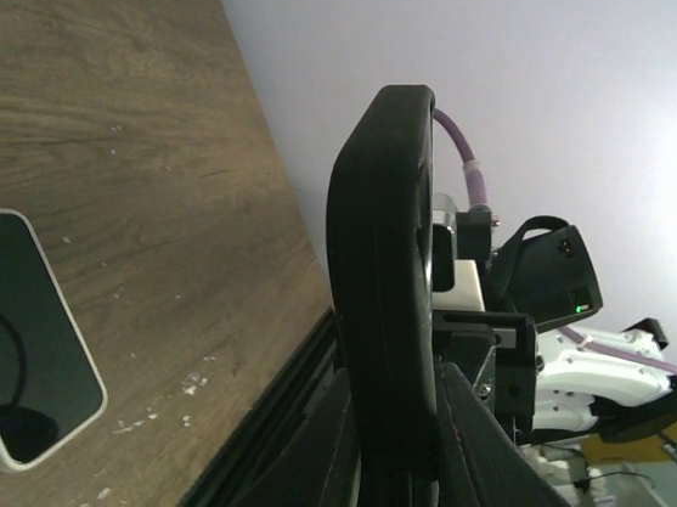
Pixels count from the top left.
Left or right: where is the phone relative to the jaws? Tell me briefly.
Left, no doubt.
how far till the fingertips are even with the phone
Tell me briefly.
15.4 cm along the approach axis.
